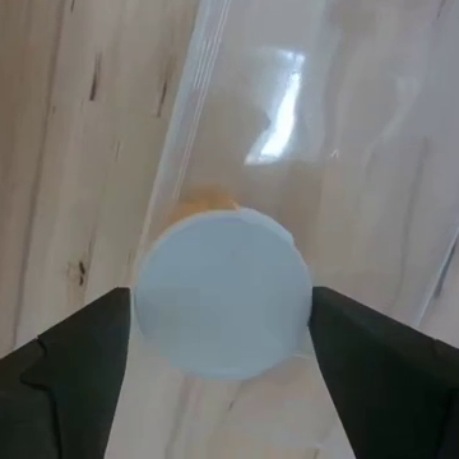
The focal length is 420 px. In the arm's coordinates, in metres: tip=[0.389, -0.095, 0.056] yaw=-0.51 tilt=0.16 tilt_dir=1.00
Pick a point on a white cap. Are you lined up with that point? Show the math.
White cap: at (223, 287)
Where the gripper would land: (221, 302)
Offset right in the picture ≈ -0.001 m
Offset up in the picture ≈ 0.006 m
Picture right, in the arm's axes = (cos(yaw), sin(yaw)) = (cos(-0.51), sin(-0.51)) = (0.873, -0.488)
Picture up, in the arm's axes = (-sin(yaw), cos(yaw)) = (0.488, 0.873)
Move = offset right × picture right + offset up × picture up = -0.001 × (0.873, -0.488) + 0.006 × (0.488, 0.873) = (0.002, 0.006) m
New position = tip + move = (0.389, -0.095) + (0.002, 0.006) = (0.391, -0.089) m
Length of the move = √(0.002² + 0.006²) = 0.006 m
Lined up (within 0.02 m)? 0.006 < 0.02, so yes
